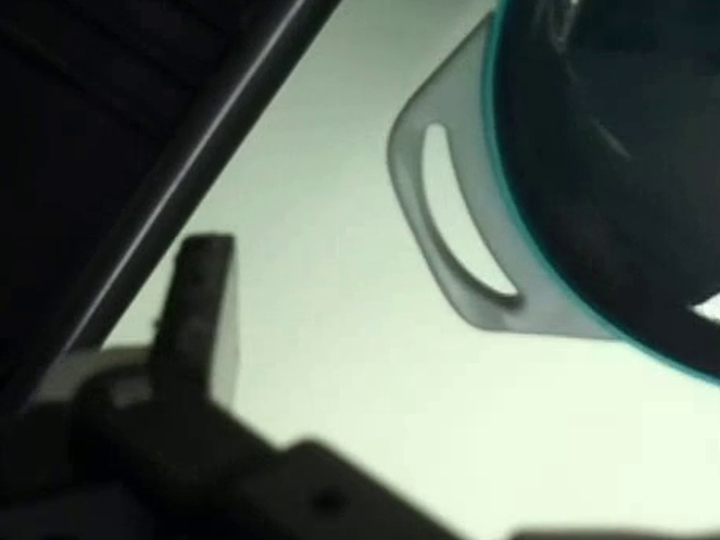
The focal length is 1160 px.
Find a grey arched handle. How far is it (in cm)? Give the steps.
Location: (542, 310)
Edge pixels: (431, 77), (529, 332)
Size in the image = √((529 − 431)² + (332 − 77)²) = 273 px
Physical size ≈ 5.1 cm
Distance = focal length × physical size ÷ size in the image = 1160 × 5.1 ÷ 273 = 21.7 cm
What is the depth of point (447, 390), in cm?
31.4
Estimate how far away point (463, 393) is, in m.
0.314
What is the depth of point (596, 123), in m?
0.191
